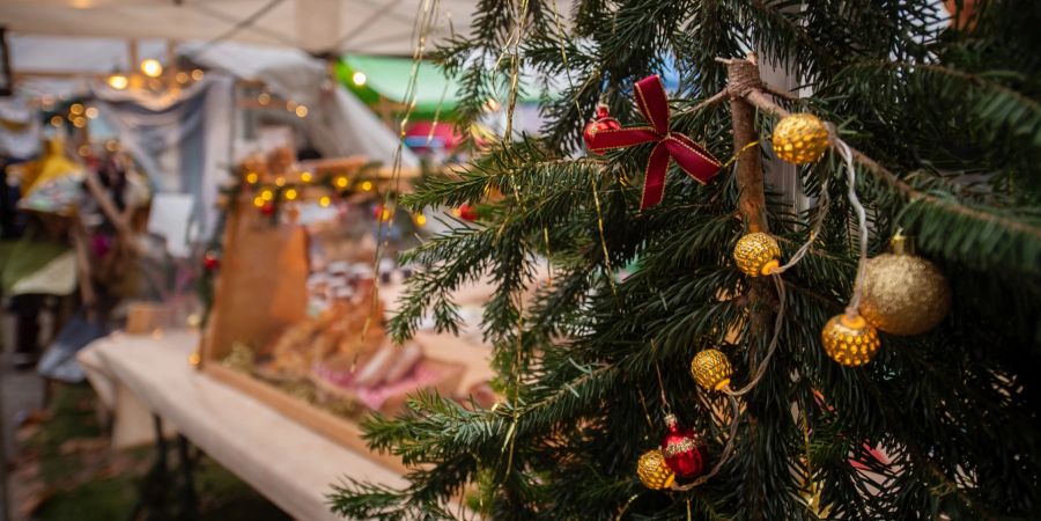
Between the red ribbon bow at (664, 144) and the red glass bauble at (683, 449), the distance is 197 mm.
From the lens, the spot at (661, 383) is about 634 mm away.
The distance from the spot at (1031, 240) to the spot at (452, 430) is 383 mm.
